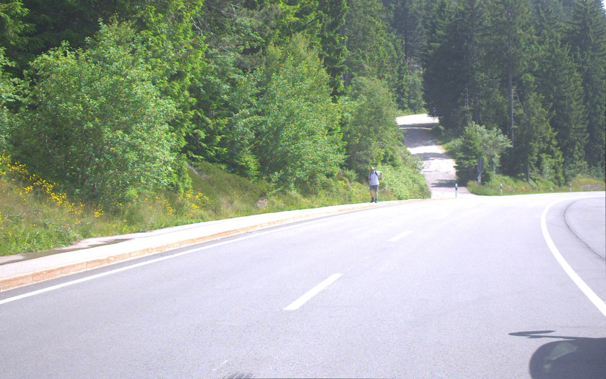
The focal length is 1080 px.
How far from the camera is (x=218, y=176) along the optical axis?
134 ft

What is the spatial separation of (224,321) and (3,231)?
9484 millimetres

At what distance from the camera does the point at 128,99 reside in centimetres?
2771

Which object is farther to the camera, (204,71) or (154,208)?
(204,71)

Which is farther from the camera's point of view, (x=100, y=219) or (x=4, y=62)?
(x=4, y=62)

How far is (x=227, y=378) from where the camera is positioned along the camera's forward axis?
7928 mm

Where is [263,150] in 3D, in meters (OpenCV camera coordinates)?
(-1.76, -1.62, 50.21)

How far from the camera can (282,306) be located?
11.9 meters

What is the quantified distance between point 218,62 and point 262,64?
4.03 m

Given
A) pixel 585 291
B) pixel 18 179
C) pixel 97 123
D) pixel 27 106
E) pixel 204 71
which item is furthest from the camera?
pixel 204 71

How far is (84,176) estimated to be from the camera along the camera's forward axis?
28.2 metres

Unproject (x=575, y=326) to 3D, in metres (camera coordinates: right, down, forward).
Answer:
(2.73, 1.39, 10.78)

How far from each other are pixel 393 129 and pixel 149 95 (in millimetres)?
41073

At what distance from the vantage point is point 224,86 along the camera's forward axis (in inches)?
1733

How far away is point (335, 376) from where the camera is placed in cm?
811

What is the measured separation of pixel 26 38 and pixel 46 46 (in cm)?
112

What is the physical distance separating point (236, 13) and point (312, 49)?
14.6 feet

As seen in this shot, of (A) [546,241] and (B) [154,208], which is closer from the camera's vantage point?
(A) [546,241]

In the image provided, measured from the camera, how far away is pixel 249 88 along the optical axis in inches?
1774

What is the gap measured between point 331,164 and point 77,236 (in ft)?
93.7

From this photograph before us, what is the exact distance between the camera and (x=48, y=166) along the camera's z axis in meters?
27.6

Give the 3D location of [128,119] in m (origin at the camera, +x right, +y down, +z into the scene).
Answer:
(-4.19, -1.59, 26.30)

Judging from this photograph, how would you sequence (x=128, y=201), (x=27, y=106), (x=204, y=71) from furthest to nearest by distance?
(x=204, y=71), (x=27, y=106), (x=128, y=201)
